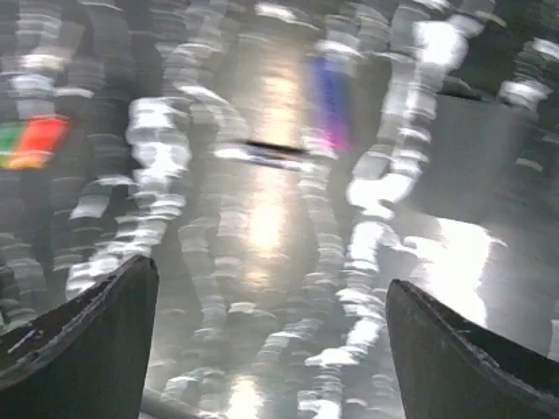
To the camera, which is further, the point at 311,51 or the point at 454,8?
the point at 311,51

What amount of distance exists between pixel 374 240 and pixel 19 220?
23.9 cm

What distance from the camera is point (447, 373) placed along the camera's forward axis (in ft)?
0.321

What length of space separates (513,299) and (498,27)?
0.413 feet

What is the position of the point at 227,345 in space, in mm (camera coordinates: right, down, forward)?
(-32, 84, 327)

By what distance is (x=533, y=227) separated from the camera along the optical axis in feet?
0.804

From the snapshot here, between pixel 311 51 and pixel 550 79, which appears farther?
pixel 311 51

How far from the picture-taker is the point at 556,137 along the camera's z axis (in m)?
0.231

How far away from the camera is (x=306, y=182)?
278 millimetres

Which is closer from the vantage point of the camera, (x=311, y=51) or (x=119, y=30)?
(x=311, y=51)

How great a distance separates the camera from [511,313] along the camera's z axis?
0.852ft

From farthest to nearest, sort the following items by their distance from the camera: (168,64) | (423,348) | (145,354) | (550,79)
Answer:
(168,64) > (550,79) > (145,354) > (423,348)

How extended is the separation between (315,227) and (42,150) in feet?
0.591

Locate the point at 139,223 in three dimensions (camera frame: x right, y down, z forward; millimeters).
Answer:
(-85, 8, 323)

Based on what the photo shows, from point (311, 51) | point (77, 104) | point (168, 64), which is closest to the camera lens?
point (311, 51)

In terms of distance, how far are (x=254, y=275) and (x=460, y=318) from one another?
0.662ft

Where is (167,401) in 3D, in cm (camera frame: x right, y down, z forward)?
(-7.7, 13.2, 36.1)

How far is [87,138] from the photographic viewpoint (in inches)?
12.51

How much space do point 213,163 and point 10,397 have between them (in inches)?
8.93

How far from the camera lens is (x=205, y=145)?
0.292 m

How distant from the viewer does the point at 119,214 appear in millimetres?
326

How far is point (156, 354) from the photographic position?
0.350 meters

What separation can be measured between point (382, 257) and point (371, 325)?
0.041 meters
